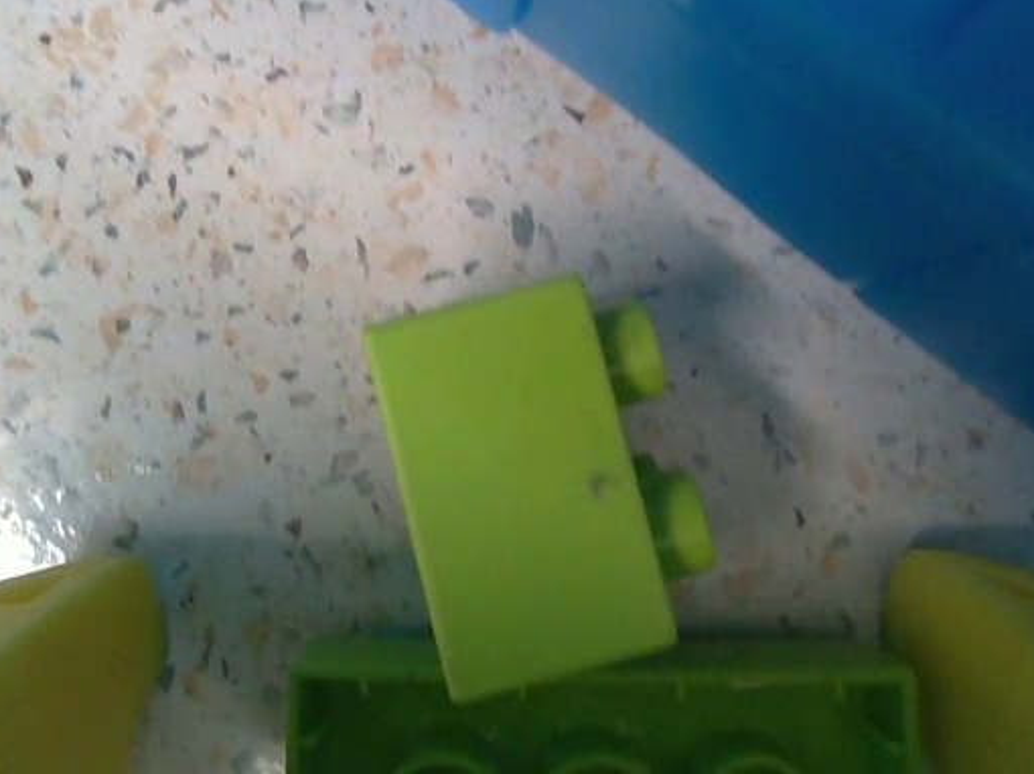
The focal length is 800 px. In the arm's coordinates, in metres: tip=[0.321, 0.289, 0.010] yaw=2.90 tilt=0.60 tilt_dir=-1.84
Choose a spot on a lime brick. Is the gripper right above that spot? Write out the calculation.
Lime brick: pixel (522, 483)
Spot straight below the gripper: (515, 590)
Offset right in the picture ≈ -0.001 m
Offset up in the picture ≈ 0.015 m
Picture right, in the arm's axes = (cos(yaw), sin(yaw)) = (cos(2.90), sin(2.90)) = (-0.971, 0.239)
Picture up, in the arm's axes = (-sin(yaw), cos(yaw)) = (-0.239, -0.971)
Move = offset right × picture right + offset up × picture up = -0.001 × (-0.971, 0.239) + 0.015 × (-0.239, -0.971) = (-0.003, -0.015) m
New position = tip + move = (0.321, 0.289) + (-0.003, -0.015) = (0.318, 0.274) m
Length of the move = √((-0.003)² + (-0.015)²) = 0.015 m
Lined up (within 0.02 m)? 0.015 < 0.02, so yes
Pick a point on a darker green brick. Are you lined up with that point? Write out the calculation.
Darker green brick: pixel (603, 714)
Spot straight below the gripper: (515, 590)
Offset right in the picture ≈ 0.009 m
Offset up in the picture ≈ -0.012 m
Picture right, in the arm's axes = (cos(yaw), sin(yaw)) = (cos(2.90), sin(2.90)) = (-0.971, 0.239)
Picture up, in the arm's axes = (-sin(yaw), cos(yaw)) = (-0.239, -0.971)
Move = offset right × picture right + offset up × picture up = 0.009 × (-0.971, 0.239) + (-0.012) × (-0.239, -0.971) = (-0.006, 0.014) m
New position = tip + move = (0.321, 0.289) + (-0.006, 0.014) = (0.315, 0.303) m
Length of the move = √((-0.006)² + 0.014²) = 0.015 m
Lined up (within 0.02 m)? 0.015 < 0.02, so yes
